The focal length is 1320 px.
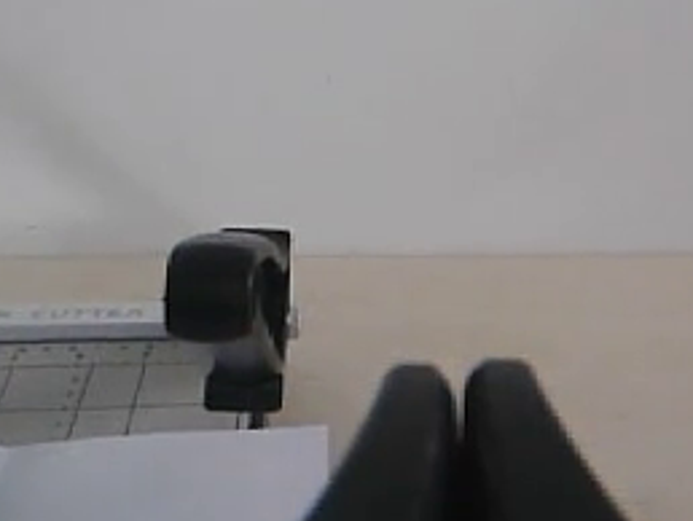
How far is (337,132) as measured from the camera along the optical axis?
68.7cm

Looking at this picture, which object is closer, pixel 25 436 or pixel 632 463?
pixel 25 436

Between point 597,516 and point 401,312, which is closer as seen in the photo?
point 597,516

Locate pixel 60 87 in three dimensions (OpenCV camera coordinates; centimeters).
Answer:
(-14.4, -8.8, 68.1)

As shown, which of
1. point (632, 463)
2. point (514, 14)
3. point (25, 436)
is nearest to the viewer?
point (25, 436)

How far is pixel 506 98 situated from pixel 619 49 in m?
0.06

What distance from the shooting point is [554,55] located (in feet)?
2.16

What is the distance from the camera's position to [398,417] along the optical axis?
106 millimetres

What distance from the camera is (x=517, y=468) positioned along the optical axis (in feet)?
0.32

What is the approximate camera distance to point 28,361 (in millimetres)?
558

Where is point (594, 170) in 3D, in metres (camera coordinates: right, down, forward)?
(0.131, -0.047, 0.692)

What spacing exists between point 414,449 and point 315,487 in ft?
1.24

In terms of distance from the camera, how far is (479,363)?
0.62 m

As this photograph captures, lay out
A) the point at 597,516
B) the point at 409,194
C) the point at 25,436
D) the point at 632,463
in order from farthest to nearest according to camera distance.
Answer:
1. the point at 409,194
2. the point at 632,463
3. the point at 25,436
4. the point at 597,516

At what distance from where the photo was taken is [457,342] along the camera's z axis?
2.100ft

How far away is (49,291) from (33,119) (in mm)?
87

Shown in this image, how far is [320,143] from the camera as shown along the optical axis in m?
0.69

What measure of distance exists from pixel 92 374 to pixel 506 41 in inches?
10.23

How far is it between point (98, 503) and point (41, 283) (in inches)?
9.74

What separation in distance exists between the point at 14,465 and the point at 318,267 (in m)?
0.25

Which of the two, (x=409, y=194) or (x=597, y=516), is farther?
(x=409, y=194)

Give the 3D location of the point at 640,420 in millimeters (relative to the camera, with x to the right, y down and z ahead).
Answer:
(127, 69, 579)

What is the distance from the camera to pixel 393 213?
710mm
